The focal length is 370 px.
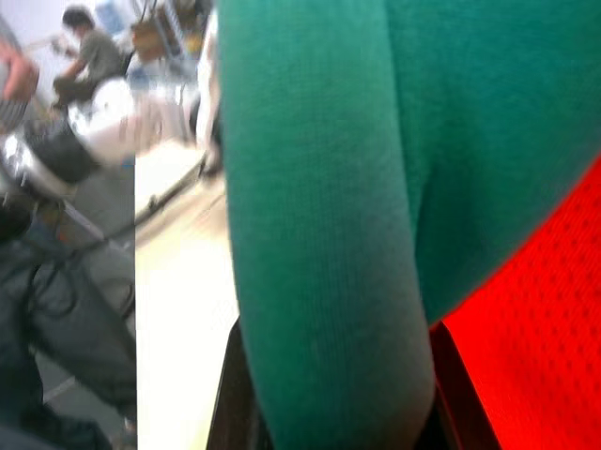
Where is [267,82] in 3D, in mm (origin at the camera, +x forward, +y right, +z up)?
(47, -4, 18)

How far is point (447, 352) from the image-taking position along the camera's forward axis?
0.06m

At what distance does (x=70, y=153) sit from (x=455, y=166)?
14.04 inches

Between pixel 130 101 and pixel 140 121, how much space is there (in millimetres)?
19

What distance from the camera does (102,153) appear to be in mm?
337

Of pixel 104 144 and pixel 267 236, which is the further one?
pixel 104 144

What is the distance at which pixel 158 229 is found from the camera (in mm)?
433

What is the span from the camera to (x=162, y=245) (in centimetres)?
40.8

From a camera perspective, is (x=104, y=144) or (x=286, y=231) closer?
(x=286, y=231)

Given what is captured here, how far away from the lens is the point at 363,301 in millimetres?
48

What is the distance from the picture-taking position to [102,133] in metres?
0.33

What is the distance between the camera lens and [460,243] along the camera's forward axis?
0.202ft

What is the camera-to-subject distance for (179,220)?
0.43m

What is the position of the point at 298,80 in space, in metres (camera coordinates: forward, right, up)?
(0.047, 0.000, 0.018)

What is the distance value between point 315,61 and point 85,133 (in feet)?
1.12

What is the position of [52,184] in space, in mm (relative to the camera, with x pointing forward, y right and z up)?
(335, -223, 37)

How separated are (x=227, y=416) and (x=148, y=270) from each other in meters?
0.35

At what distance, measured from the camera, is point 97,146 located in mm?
332

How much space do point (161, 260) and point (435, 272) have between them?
0.36 m

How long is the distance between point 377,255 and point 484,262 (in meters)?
0.03
